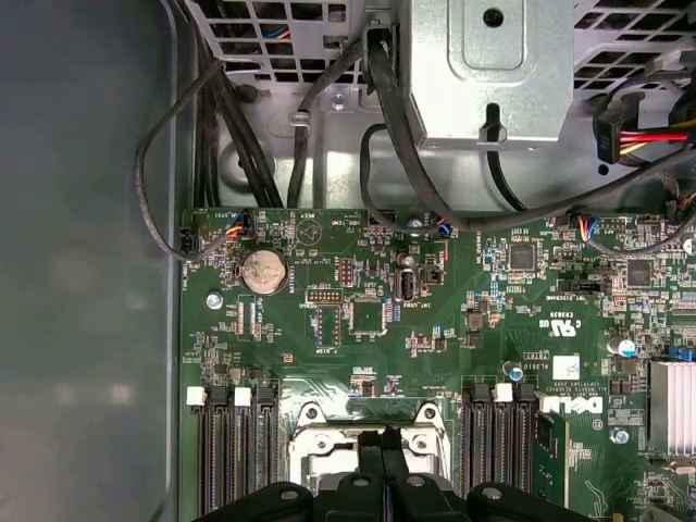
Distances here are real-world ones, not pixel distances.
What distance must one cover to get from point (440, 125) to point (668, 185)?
0.152m

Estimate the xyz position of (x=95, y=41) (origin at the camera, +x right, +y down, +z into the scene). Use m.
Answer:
(-0.080, -0.072, 0.136)

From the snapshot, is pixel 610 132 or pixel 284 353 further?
pixel 284 353

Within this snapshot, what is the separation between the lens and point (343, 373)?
0.204 m

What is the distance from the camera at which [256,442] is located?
20.0 cm

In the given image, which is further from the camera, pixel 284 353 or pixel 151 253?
pixel 284 353

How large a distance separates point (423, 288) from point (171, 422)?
13.2 cm

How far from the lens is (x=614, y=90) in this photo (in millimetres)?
190

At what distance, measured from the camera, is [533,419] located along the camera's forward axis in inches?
7.81

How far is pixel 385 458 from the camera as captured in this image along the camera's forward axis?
0.130m

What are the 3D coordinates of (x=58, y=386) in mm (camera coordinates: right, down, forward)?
(-80, 33, 118)

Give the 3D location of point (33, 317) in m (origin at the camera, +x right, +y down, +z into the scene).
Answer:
(-0.080, 0.013, 0.108)

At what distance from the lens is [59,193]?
11.8cm

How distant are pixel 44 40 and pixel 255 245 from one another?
0.110 m

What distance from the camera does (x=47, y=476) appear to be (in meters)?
0.114

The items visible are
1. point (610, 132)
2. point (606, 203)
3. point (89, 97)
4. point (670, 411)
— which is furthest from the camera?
point (606, 203)

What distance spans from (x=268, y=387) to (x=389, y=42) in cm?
14.4

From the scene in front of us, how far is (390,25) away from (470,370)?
15.1 centimetres

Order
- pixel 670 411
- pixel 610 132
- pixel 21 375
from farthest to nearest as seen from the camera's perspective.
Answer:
pixel 670 411, pixel 610 132, pixel 21 375

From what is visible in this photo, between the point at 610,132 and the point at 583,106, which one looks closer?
the point at 610,132

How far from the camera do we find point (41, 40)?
4.38 inches

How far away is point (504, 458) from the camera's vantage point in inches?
7.95

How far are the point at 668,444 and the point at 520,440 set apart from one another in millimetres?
67
